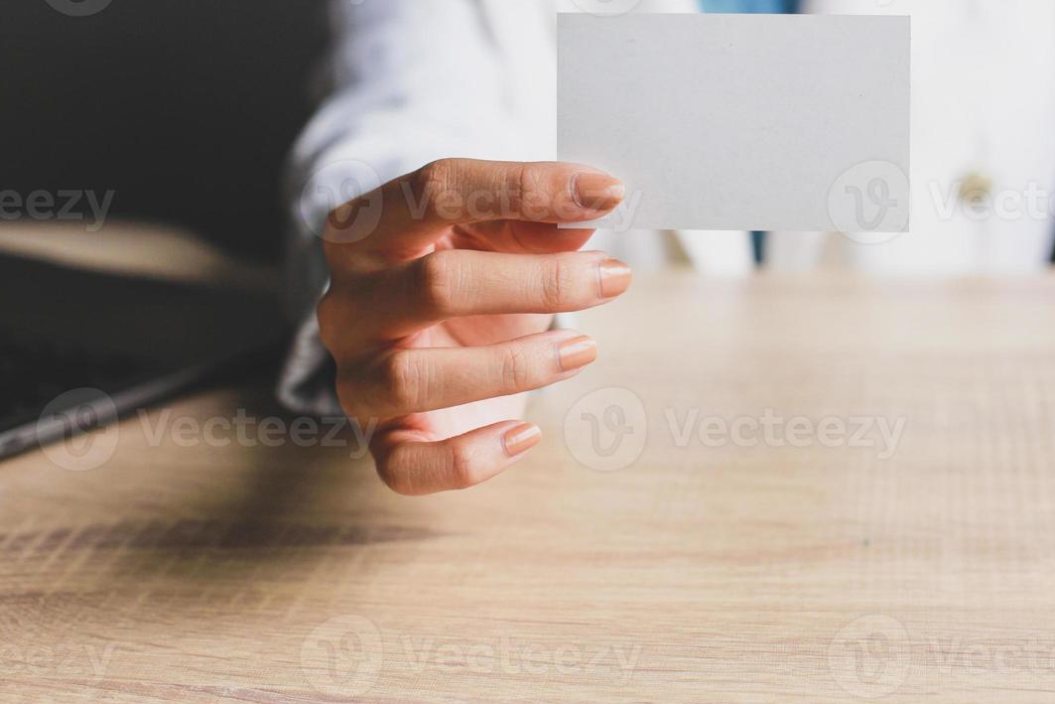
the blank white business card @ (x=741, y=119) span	9.0 cm
